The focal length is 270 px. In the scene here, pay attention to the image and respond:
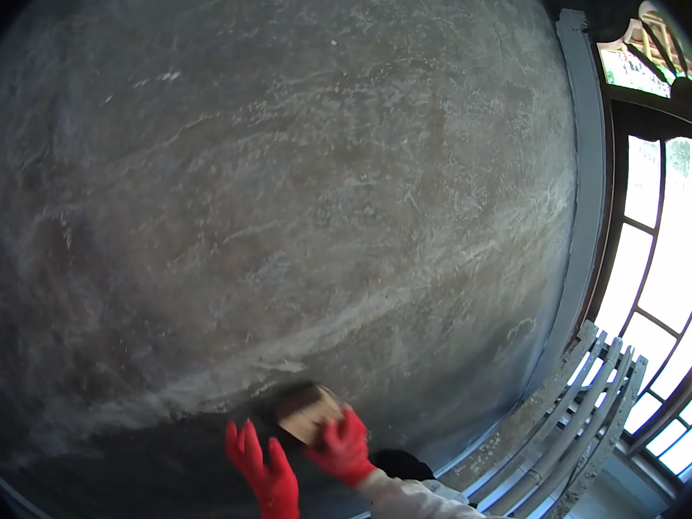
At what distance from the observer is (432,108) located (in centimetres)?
32.6

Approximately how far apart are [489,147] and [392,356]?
0.427 metres

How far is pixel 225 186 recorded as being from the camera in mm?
254

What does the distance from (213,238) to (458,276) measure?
417 millimetres

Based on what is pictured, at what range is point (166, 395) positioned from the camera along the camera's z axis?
11.57 inches

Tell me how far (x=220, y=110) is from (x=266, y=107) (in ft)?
0.164

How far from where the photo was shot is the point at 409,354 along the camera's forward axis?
1.607 ft

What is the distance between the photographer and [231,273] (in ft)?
0.950

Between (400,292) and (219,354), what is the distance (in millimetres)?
289

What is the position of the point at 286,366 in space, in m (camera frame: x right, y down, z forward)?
(-0.088, 0.159, 0.368)

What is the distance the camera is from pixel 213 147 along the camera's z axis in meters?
0.231

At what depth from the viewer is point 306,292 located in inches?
13.51

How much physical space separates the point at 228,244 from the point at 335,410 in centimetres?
31.1

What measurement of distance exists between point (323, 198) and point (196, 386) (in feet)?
1.054

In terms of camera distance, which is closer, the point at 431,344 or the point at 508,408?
the point at 431,344

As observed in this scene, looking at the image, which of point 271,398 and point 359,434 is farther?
point 359,434

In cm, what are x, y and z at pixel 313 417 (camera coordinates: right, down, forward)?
(-5.0, 25.0, 36.6)

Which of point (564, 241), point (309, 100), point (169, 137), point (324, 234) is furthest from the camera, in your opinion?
point (564, 241)

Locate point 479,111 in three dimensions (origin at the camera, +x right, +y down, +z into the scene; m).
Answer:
(0.230, -0.256, 0.364)

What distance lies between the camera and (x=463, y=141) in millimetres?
369

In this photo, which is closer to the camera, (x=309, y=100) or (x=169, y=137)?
(x=169, y=137)

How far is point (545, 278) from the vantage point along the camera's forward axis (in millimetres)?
712

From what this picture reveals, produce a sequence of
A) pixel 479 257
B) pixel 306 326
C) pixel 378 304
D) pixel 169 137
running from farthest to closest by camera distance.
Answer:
pixel 479 257
pixel 378 304
pixel 306 326
pixel 169 137
